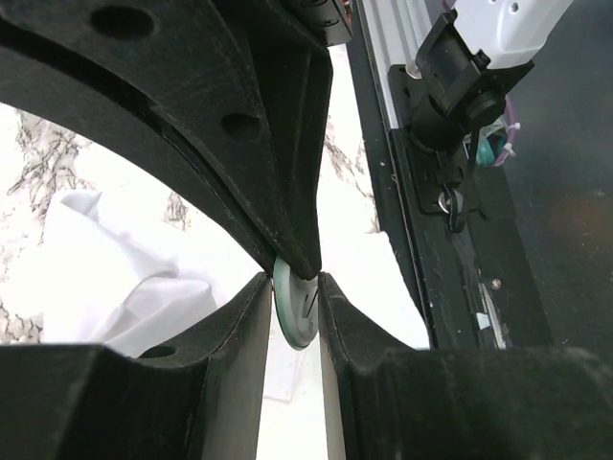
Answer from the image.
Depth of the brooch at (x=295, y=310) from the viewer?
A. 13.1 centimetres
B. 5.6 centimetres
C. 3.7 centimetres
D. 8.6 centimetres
A

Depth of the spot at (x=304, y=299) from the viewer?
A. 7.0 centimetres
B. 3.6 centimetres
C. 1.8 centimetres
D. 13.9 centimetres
D

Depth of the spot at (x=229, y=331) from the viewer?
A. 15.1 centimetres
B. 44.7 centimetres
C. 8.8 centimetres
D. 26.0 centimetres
C

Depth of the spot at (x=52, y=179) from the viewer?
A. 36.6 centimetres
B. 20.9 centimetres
A

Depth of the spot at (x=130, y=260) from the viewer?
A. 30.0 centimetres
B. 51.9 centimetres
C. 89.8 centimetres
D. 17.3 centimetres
A

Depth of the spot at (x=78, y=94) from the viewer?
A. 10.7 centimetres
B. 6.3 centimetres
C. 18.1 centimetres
B

